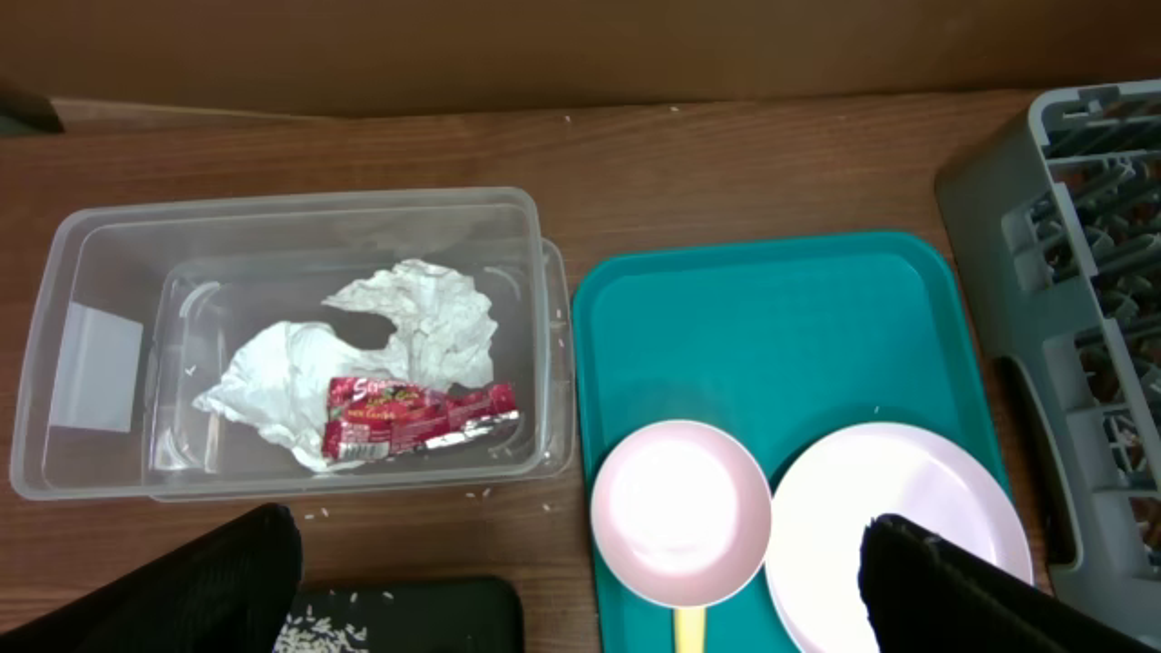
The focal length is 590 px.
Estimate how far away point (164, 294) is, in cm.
46.5
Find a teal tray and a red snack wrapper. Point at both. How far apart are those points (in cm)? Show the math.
Teal tray: at (784, 341), depth ≈ 46.5 cm
Red snack wrapper: at (392, 418), depth ≈ 42.0 cm
Difference across the image ≈ 30.0 cm
Depth difference = 46.5 − 42.0 = 4.5 cm
Distance = √(difference across the image² + depth difference²) = √(30.0² + 4.5²) = 30.3 cm
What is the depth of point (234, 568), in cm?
7.8
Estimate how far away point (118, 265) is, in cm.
42.1
